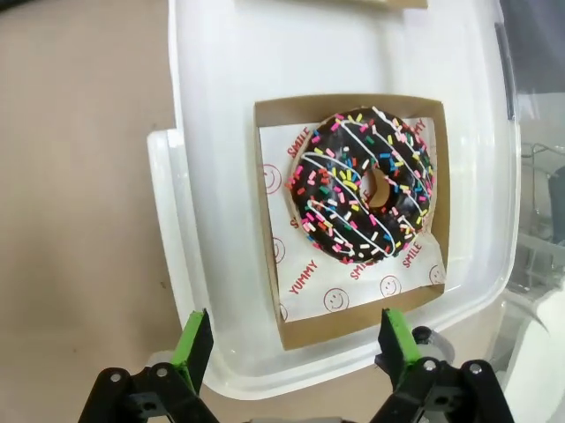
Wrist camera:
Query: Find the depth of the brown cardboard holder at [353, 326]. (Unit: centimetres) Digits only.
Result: 19.8
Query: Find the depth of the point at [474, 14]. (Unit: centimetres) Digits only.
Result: 21.8
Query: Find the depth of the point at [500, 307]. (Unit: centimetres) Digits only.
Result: 30.4
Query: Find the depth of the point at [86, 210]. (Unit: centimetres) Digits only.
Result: 16.3
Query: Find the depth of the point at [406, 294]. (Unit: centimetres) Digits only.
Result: 21.9
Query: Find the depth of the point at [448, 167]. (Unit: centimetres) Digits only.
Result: 19.4
